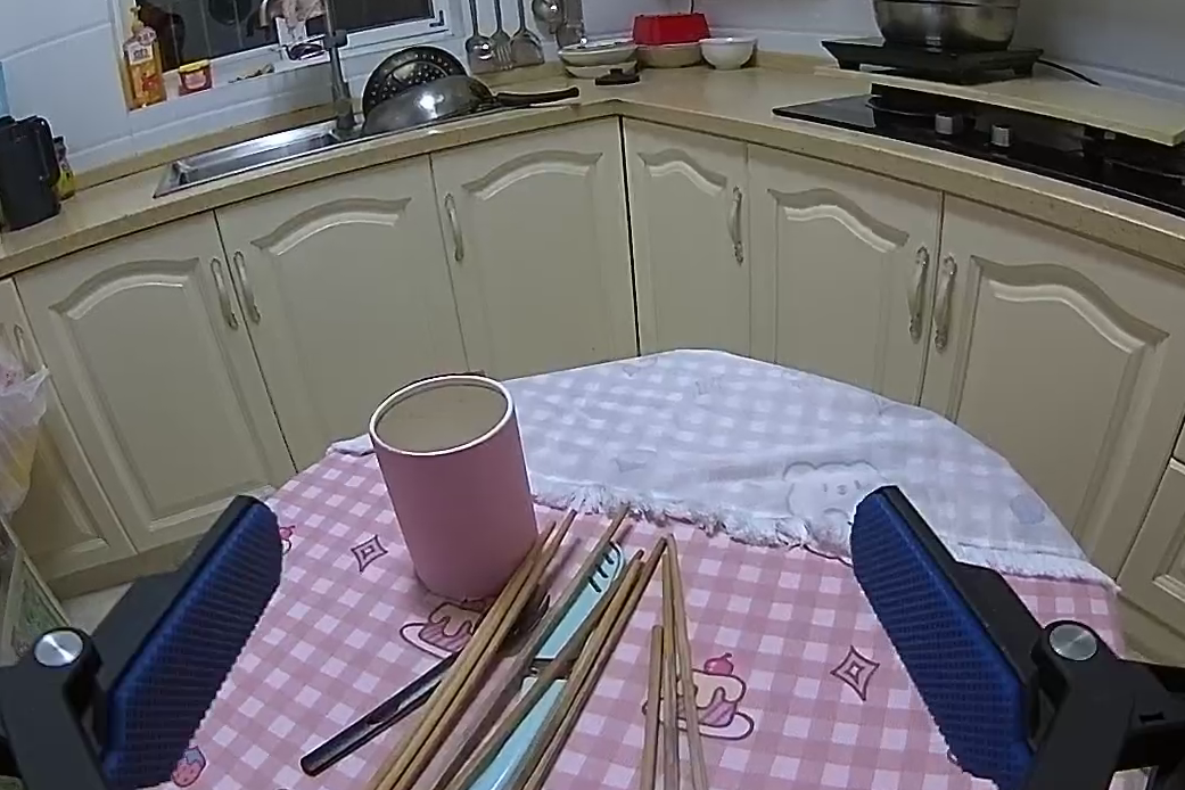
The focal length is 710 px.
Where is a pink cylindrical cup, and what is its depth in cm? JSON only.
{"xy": [438, 426], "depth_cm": 41.4}
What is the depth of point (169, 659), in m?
0.07
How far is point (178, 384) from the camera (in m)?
1.22
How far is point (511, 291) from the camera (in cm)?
151.6
